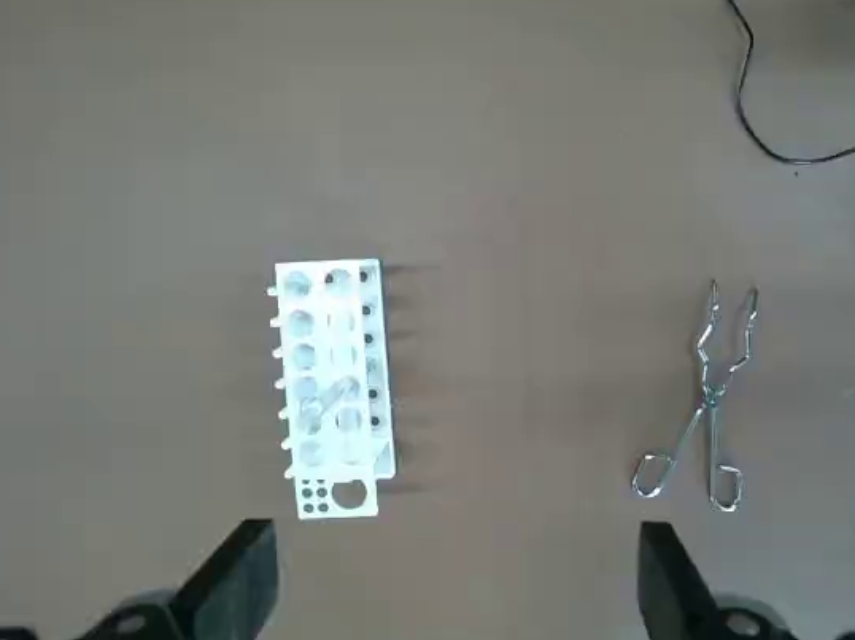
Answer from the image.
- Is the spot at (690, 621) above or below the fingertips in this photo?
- below
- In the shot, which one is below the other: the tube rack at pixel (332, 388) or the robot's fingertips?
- the robot's fingertips
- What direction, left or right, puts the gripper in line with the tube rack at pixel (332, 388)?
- left
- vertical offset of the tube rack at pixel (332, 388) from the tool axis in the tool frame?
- 45 mm down
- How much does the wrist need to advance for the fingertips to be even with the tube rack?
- about 359 mm
